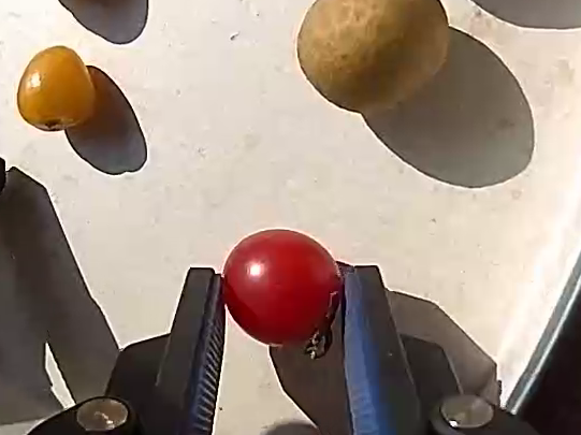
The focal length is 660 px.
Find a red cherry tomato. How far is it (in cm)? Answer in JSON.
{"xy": [278, 278], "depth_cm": 11.6}
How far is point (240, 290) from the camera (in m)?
0.118
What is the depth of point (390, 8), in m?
0.110
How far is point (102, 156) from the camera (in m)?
0.152
